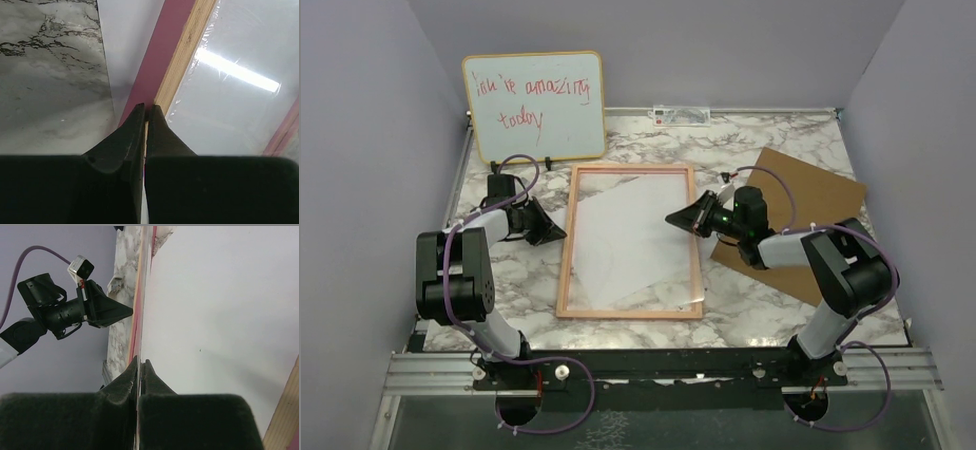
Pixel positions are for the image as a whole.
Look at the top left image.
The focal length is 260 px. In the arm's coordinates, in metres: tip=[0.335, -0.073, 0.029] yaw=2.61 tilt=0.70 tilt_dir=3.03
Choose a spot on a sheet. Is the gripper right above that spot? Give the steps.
Sheet: pixel (134, 0)
Going straight down, the gripper lands at: (134, 98)
Gap right in the image ≈ 0.006 m
Gap up in the image ≈ 0.057 m
Image right, in the arm's axes = (cos(yaw), sin(yaw)) = (cos(2.61), sin(2.61)) = (-0.862, 0.507)
Image up, in the arm's axes = (-sin(yaw), cos(yaw)) = (-0.507, -0.862)
Move = gap right × image right + gap up × image up = 0.006 × (-0.862, 0.507) + 0.057 × (-0.507, -0.862) = (-0.034, -0.046) m
Target = tip + move = (0.335, -0.073) + (-0.034, -0.046) = (0.301, -0.119) m
Distance to move = √((-0.034)² + (-0.046)²) = 0.057 m
Lined up (within 0.02 m)? 0.057 ≥ 0.02, so no
